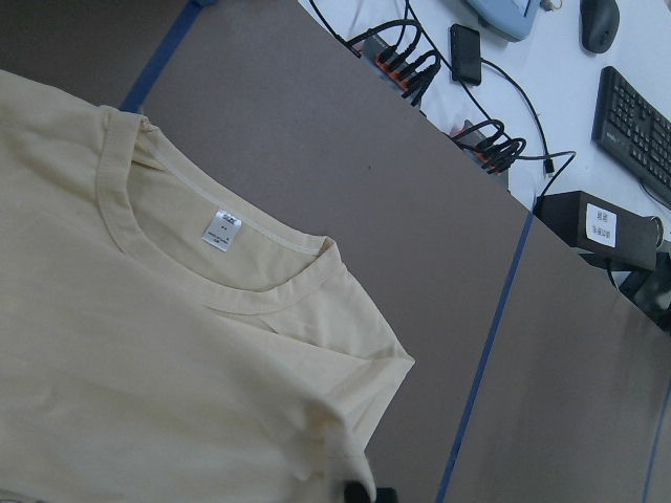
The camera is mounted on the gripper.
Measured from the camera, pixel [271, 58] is 37.8 centimetres away.
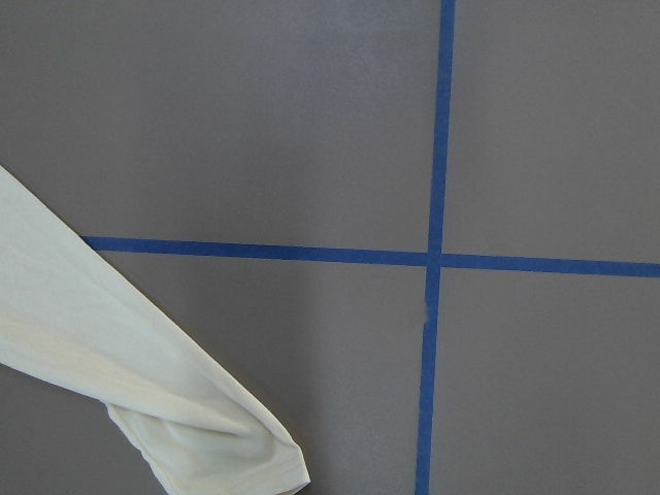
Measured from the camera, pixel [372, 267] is 34.2 centimetres away.
